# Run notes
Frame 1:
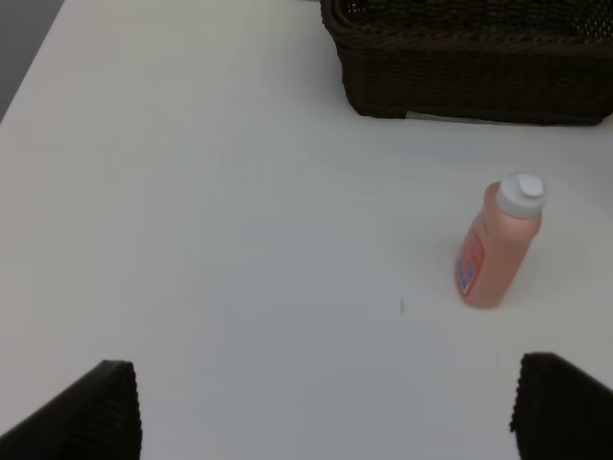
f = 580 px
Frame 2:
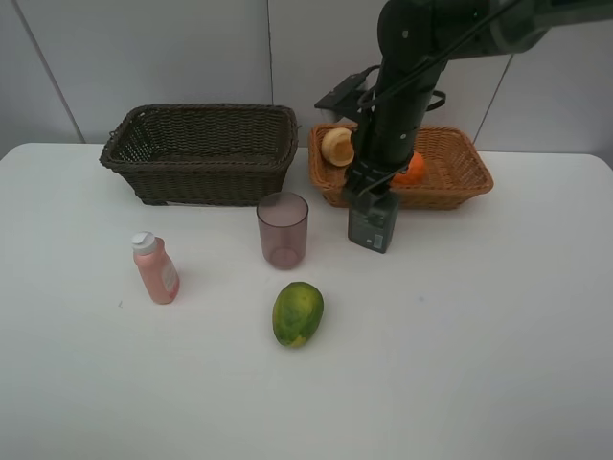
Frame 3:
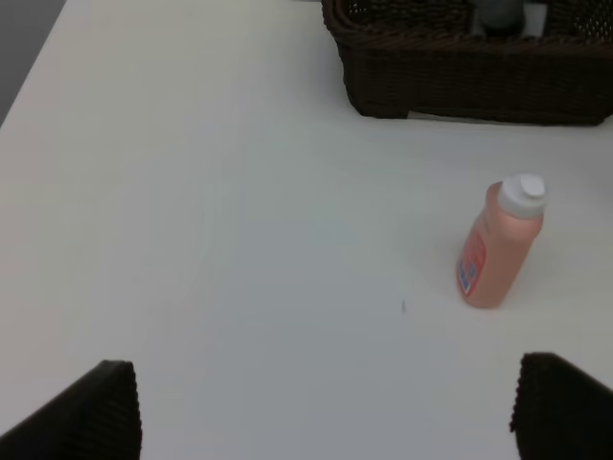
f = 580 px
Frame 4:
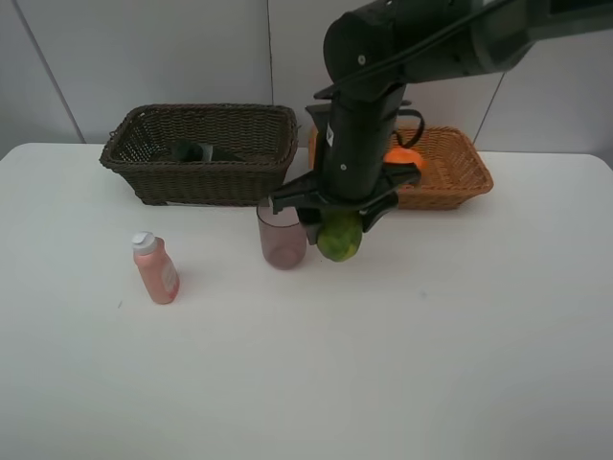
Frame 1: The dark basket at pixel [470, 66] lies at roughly 463 millimeters from the camera.
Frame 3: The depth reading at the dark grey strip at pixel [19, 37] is 689 millimeters.
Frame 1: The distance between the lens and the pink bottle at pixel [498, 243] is 350 millimeters.
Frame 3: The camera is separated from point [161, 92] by 549 millimeters.
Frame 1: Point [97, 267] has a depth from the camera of 426 millimeters.
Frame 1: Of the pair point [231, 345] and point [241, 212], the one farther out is point [241, 212].
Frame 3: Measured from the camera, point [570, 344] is 396 millimeters away.
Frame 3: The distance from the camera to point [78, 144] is 504 millimeters.
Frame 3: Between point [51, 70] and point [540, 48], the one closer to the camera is point [540, 48].
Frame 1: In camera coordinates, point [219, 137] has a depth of 515 millimeters.
